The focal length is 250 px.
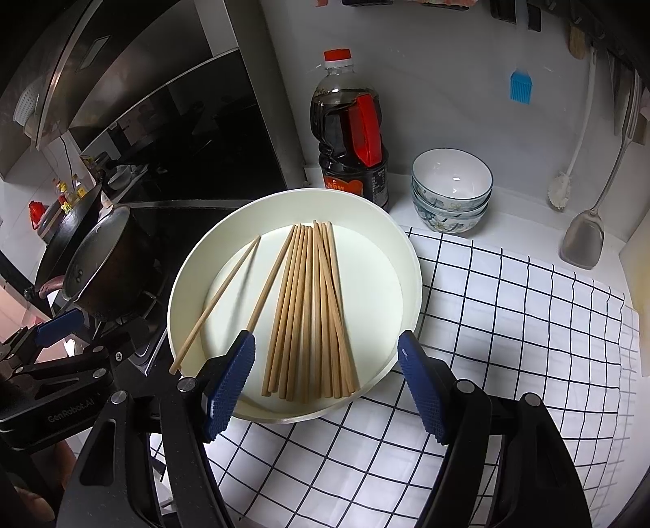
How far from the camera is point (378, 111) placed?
0.253 metres

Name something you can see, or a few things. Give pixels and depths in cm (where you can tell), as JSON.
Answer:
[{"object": "soy sauce bottle", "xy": [352, 134], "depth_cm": 27.2}, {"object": "checked cloth", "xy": [508, 325], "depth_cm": 25.0}, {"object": "spatula", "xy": [581, 240]}, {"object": "white round plate", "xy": [412, 260], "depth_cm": 23.6}]

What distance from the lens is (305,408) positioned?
0.226 meters

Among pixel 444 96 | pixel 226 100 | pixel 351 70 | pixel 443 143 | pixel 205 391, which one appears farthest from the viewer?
pixel 443 143

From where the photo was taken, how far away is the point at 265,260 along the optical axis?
34.5cm

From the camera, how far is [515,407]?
61mm

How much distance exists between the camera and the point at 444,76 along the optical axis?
22.9cm

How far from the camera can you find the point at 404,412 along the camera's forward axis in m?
0.227

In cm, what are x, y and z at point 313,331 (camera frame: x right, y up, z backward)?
(-1.5, -6.1, -27.5)

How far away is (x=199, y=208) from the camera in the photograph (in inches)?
19.91

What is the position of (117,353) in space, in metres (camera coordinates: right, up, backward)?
(-0.113, -0.041, -0.095)

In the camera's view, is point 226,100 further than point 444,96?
Yes

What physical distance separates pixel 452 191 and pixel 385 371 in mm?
241

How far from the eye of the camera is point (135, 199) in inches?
26.74

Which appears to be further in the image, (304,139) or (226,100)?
(304,139)

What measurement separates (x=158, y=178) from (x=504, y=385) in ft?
2.557

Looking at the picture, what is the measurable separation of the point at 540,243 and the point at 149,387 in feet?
2.223

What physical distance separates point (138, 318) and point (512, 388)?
35.8cm
